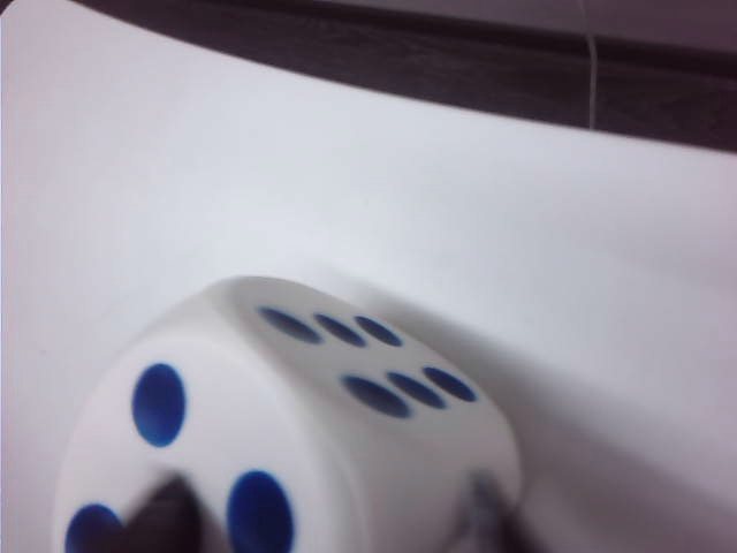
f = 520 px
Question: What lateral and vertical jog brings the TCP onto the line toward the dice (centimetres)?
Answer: 0.6 cm to the left, 1.4 cm up.

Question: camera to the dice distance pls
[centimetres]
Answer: 8.8 cm.

